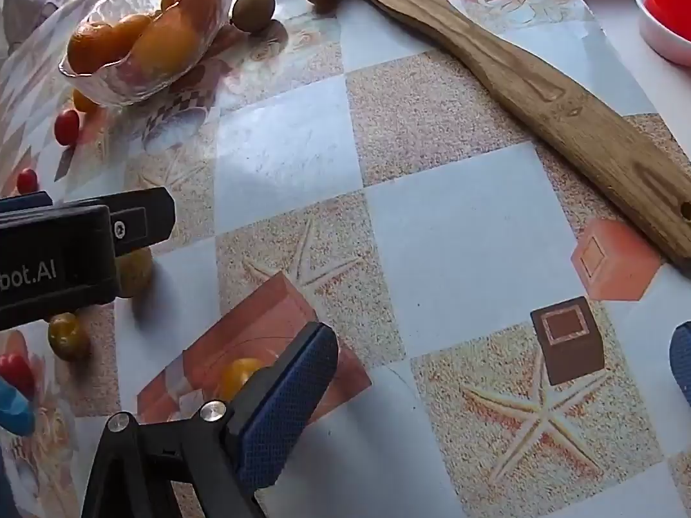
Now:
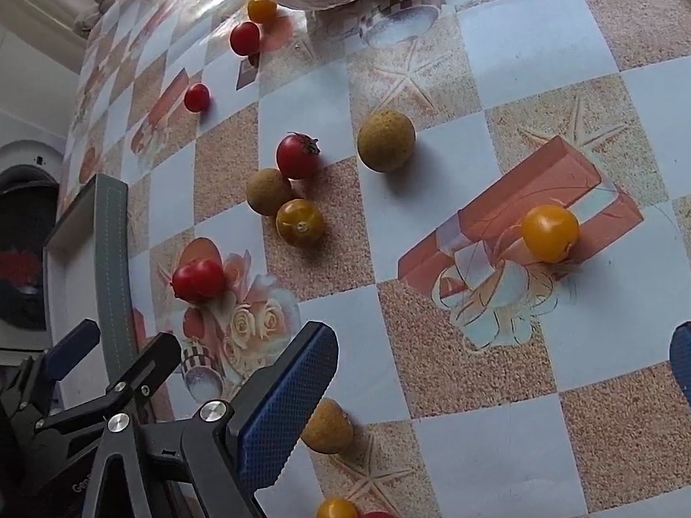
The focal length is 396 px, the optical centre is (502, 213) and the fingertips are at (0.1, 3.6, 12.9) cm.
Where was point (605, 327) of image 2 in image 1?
[332, 509]
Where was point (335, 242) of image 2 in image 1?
[95, 363]
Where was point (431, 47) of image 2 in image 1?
[188, 158]
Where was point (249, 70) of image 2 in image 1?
[66, 162]
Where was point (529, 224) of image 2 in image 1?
[232, 379]
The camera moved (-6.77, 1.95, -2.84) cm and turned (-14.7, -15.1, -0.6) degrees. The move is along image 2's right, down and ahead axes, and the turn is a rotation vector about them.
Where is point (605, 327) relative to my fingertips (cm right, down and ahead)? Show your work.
Match in image 1: (332, 509)
Lens distortion: too large to triangulate
Depth by eye ≈ 15.0 cm
Right of the camera ≈ 4.1 cm
Down from the camera ≈ 4.6 cm
From the fingertips = (right, down, depth) - fingertips = (4.1, 4.6, 15.0) - (0.1, 3.6, 12.9) = (4.0, 1.0, 2.1) cm
If I closed now, would that point be between the fingertips? no
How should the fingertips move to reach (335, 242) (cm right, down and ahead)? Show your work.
Match in image 1: (95, 363)
Lens distortion: too large to triangulate
Depth by eye ≈ 17.7 cm
Right of the camera ≈ -8.0 cm
Down from the camera ≈ 1.4 cm
From the fingertips = (right, down, depth) - fingertips = (-8.0, 1.4, 17.7) - (0.1, 3.6, 12.9) = (-8.1, -2.2, 4.8) cm
If I closed now, would that point be between the fingertips? no
